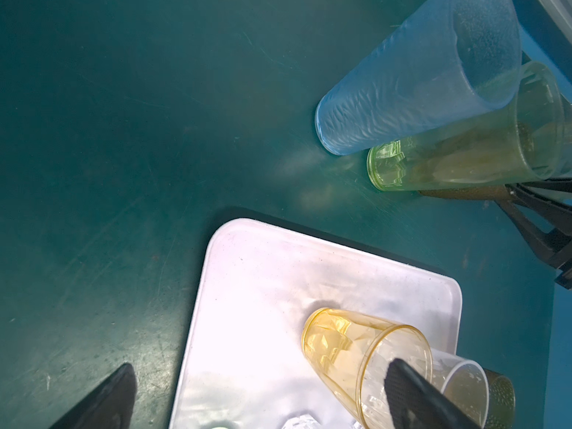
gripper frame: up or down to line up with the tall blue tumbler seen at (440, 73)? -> Up
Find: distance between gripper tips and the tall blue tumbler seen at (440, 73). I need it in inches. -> Roughly 7.4 inches
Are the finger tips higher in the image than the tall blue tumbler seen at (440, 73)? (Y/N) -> N
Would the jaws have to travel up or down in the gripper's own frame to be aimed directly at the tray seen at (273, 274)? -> Down
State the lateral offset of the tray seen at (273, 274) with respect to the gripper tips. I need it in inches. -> Right 0.6 inches
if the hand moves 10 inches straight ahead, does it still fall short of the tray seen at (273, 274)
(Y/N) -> N
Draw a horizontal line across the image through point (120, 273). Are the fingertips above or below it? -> Below
